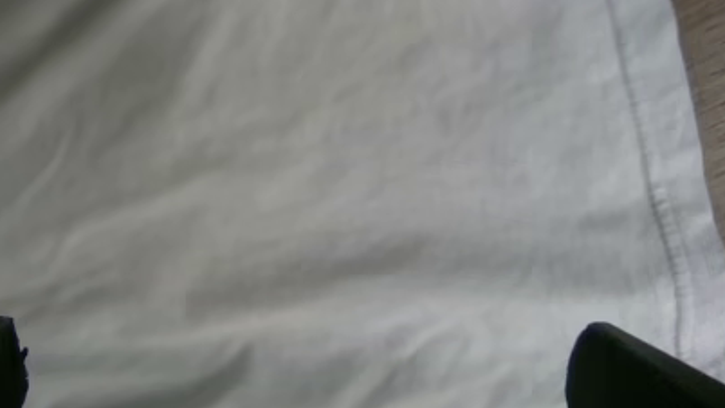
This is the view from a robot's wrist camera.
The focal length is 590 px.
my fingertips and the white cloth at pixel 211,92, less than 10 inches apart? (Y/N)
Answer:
Y
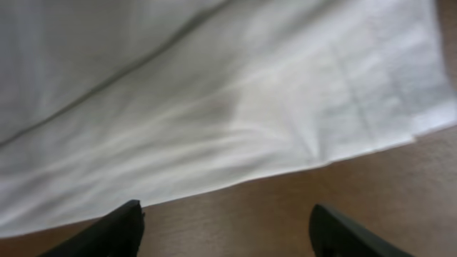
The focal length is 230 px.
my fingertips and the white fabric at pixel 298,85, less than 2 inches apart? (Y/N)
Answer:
N
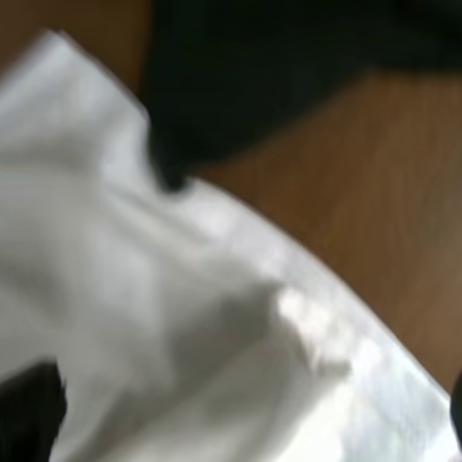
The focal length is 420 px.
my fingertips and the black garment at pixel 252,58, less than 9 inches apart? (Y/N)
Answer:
Y
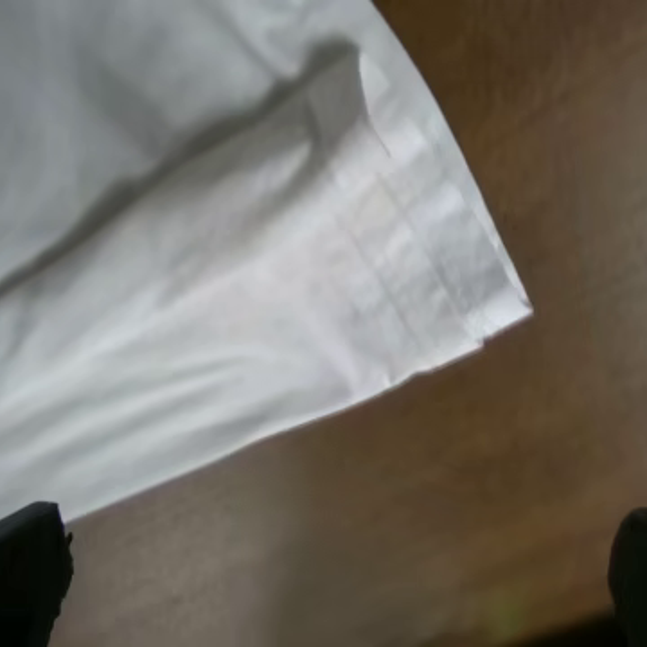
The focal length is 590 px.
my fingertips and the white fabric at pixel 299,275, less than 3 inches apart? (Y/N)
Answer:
N
